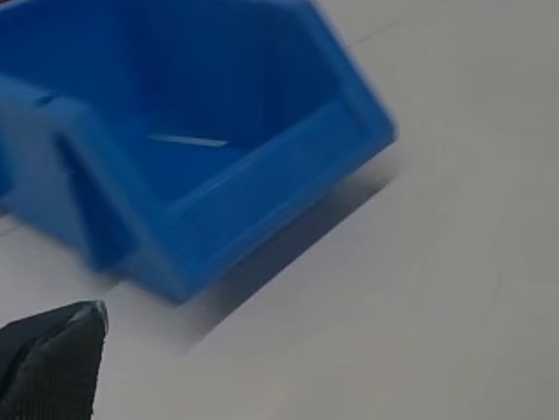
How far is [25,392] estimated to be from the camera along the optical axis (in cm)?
7.3

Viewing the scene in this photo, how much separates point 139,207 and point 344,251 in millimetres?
86

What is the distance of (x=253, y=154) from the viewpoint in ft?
0.789

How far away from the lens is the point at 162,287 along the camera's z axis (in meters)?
0.244

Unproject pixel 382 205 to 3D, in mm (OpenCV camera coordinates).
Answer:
(42, -2, 283)

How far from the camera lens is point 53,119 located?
213 mm

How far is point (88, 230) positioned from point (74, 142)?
0.039m

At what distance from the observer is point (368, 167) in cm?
30.7

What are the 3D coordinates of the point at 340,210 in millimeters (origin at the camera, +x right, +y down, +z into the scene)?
(25, 1, 284)

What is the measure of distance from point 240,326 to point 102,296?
0.190 feet

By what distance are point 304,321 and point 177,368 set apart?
0.045 metres

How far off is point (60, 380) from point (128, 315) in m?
0.166

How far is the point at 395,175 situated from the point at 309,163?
62mm

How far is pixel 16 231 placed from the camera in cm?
30.2

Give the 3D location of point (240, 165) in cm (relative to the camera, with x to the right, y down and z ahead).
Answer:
(-1.3, -1.5, 23.5)

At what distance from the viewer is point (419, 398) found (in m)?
0.197

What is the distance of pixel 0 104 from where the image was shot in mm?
230

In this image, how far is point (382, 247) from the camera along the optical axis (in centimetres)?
26.1
